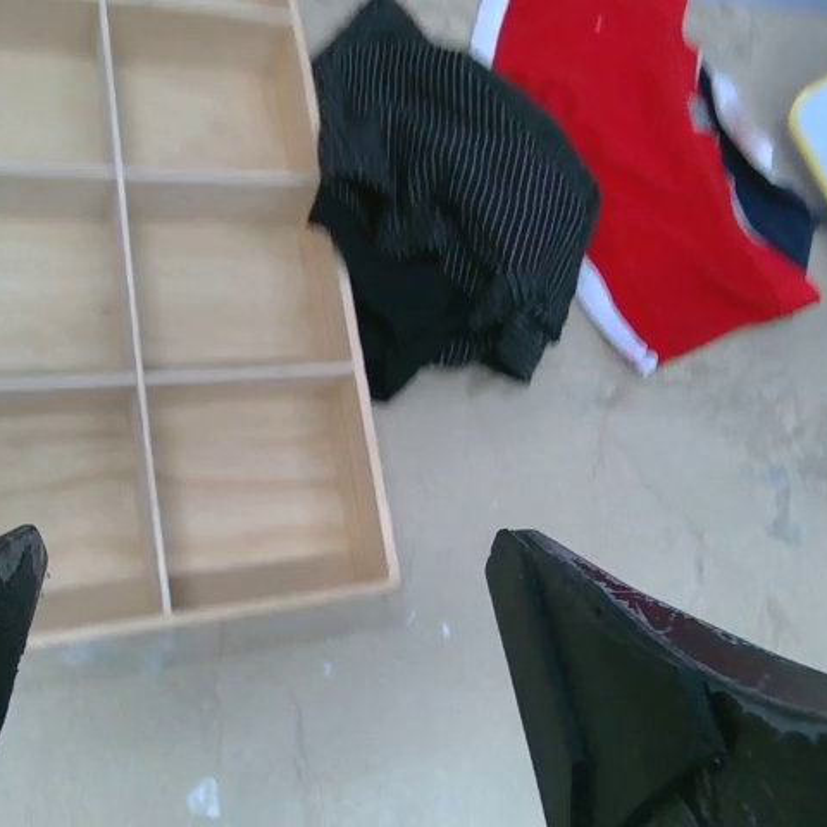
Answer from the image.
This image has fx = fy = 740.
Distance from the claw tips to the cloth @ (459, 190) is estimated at 32.1 centimeters.
